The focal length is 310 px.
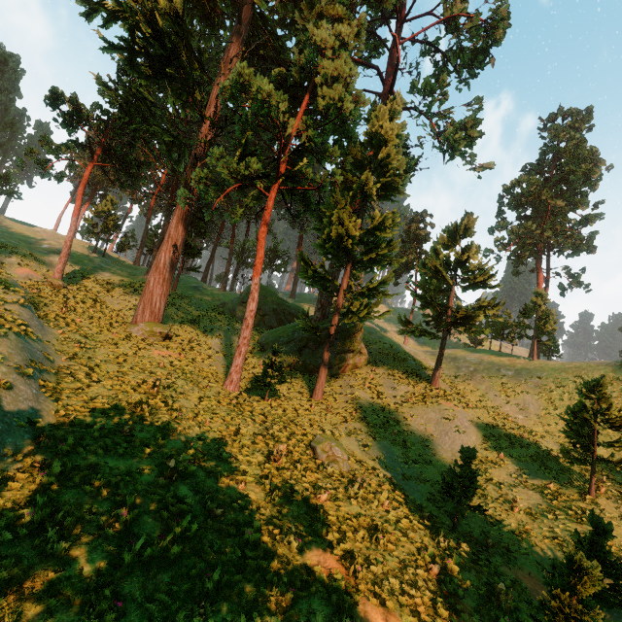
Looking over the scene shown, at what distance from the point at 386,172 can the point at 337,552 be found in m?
23.5

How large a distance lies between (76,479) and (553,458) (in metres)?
24.7

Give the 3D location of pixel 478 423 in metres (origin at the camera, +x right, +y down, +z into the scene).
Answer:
(12.47, 8.35, 23.12)

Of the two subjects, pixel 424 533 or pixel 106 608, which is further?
pixel 424 533

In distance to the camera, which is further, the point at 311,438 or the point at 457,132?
the point at 457,132

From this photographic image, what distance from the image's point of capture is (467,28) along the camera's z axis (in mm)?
30891

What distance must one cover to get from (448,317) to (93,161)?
35.4 metres

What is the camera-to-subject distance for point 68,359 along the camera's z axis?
14.5 meters

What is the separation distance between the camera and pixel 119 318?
974 inches

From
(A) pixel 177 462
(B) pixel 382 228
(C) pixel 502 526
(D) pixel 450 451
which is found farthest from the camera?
(B) pixel 382 228

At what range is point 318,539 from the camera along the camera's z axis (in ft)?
30.9

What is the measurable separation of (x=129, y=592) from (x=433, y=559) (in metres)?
9.36

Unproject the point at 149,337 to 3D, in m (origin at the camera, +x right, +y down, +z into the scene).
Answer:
(-11.59, 1.91, 22.27)

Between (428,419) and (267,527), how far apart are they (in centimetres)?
1583

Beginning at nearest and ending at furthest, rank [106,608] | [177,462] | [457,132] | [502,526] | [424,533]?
[106,608], [177,462], [424,533], [502,526], [457,132]

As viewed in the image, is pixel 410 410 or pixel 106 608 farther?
pixel 410 410

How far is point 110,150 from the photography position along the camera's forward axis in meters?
29.9

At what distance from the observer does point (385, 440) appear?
18453mm

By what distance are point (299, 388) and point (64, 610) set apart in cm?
1817

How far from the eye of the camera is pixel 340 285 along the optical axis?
23.4m

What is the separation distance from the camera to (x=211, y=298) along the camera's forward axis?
4028cm

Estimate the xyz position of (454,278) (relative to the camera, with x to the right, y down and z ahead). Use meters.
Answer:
(13.68, -3.11, 29.67)

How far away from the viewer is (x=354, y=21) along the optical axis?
76.7ft
